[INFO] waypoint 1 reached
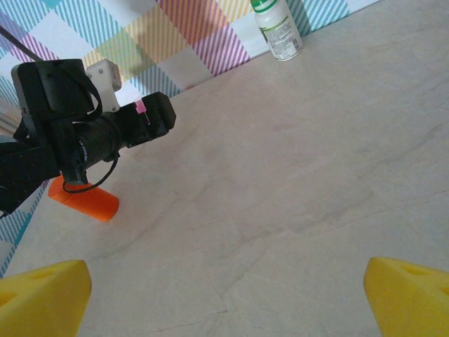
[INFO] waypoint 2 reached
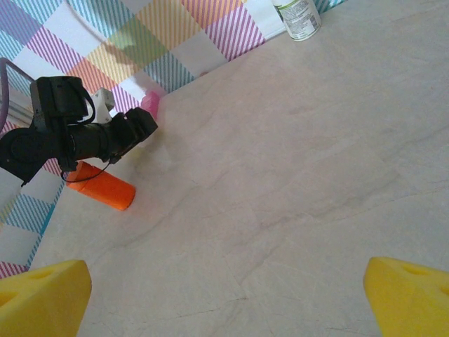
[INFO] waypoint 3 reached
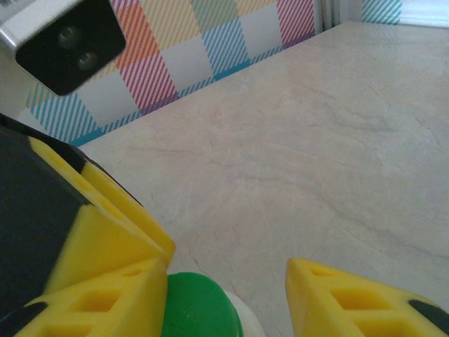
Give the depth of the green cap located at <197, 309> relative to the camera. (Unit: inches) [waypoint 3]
Maybe 3.4 inches.
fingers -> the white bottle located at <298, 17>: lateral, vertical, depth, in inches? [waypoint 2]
4.4 inches right, 3.7 inches up and 15.5 inches forward in the gripper frame.
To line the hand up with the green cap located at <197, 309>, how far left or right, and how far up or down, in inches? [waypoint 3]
That's 0.4 inches left and 0.2 inches down.
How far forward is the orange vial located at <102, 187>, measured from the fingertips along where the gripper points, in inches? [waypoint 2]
Around 13.7 inches forward.
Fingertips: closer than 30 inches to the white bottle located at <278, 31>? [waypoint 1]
yes
